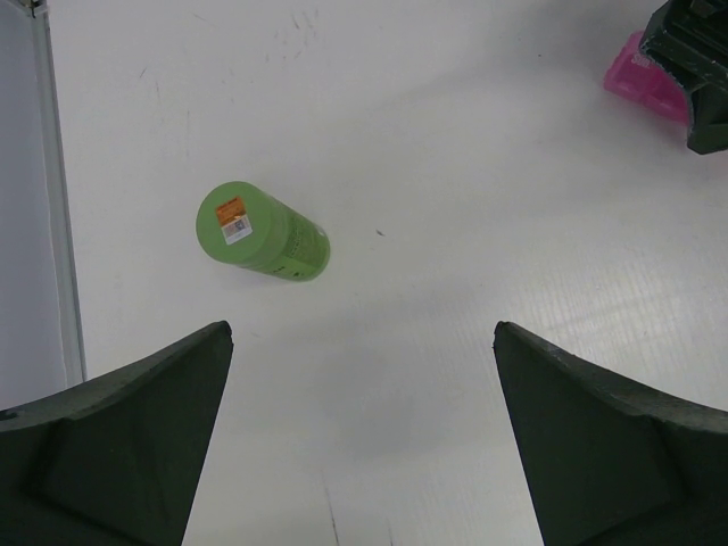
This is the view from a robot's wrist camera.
Q: Relative to point x=521, y=269, how far back does point x=170, y=254 sit (centimetres)? Answer in JSON.
A: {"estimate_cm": 8.4}
Q: Tell me if point x=76, y=176 is beyond 80 cm from the camera. Answer in JSON.
A: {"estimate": false}
Q: How far into the scene is point x=484, y=474, counting from the camera (centimetres)? Answer in JSON.
A: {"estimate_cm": 30.6}
Q: Tell me the distance between the camera and point x=337, y=418. (Unit: centimetres) Answer in JSON.
A: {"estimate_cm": 34.0}
Q: How far off is point x=307, y=67 from whoever took this picture (centimetres)? Answer in JSON.
A: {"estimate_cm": 37.6}
Q: How much distance separates the camera from point x=240, y=58 (centimetres)? Answer in JSON.
A: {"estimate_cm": 39.6}
Q: Calculate the distance from point x=76, y=176 to point x=307, y=67. (Unit: centimetres) Answer in JSON.
A: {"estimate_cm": 25.5}
Q: How far is point x=170, y=254 away from point x=337, y=418 (centimetres)? Answer in JSON.
A: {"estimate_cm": 20.7}
